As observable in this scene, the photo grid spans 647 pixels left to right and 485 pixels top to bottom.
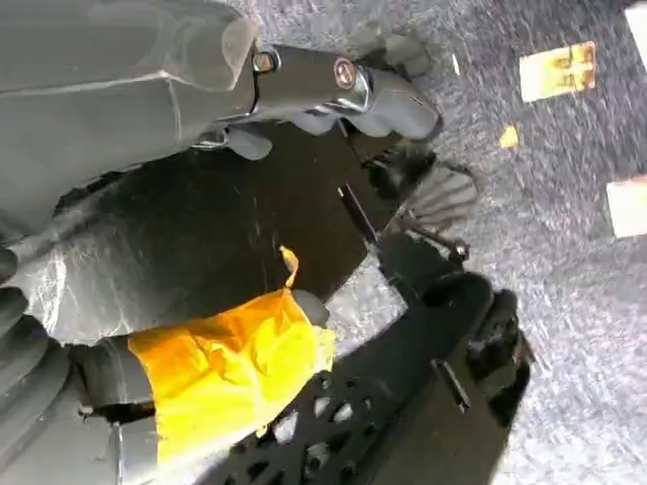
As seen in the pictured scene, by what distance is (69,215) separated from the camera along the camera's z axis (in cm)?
12.2

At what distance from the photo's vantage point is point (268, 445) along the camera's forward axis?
0.737 feet

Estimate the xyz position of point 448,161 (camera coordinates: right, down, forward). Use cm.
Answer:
(12.8, -8.3, 44.6)

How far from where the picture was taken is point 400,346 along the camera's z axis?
24.2 centimetres

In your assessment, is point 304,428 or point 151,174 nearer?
point 151,174

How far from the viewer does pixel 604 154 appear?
39.9cm

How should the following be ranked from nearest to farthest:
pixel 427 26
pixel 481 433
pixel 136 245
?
pixel 136 245 < pixel 481 433 < pixel 427 26

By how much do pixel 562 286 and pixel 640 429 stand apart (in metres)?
0.188

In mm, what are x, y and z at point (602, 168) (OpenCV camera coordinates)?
(261, -70, 404)

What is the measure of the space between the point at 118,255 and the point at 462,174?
38.4cm

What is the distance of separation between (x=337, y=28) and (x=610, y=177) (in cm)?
29.3

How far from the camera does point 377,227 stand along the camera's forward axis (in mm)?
186

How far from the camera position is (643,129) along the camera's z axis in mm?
382

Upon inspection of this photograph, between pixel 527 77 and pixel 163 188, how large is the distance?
1.211 ft

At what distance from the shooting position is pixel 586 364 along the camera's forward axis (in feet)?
1.569

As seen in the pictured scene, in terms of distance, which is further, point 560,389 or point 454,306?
point 560,389

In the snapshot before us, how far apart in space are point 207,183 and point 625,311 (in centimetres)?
47.2

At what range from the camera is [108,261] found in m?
0.125

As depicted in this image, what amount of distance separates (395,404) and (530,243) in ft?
1.055

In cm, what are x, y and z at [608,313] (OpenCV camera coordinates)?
(30.1, 7.5, 45.2)

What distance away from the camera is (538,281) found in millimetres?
470

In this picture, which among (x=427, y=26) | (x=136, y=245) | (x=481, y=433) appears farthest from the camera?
(x=427, y=26)

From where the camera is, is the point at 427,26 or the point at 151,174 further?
the point at 427,26
